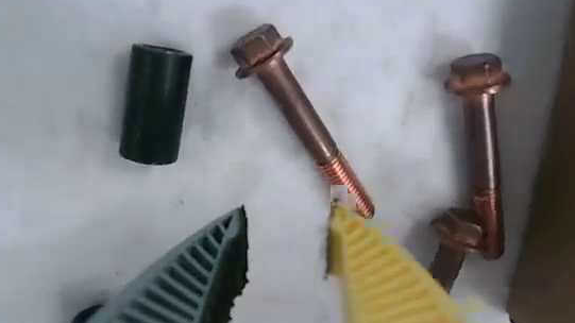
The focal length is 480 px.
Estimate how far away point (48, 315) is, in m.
0.179
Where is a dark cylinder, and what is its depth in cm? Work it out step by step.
Location: (157, 68)
Opposite edges: (146, 164), (162, 47)
Size in pixels = sqrt((162 - 146)^2 + (164 - 47)^2) = 118 px
Physical size: about 3.8 cm
Depth = focal length * physical size / size in pixels = 480 * 3.8 / 118 = 15.5 cm
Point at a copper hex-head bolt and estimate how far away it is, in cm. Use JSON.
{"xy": [259, 51], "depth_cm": 15.7}
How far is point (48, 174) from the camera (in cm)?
17.3
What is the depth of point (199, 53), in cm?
17.1
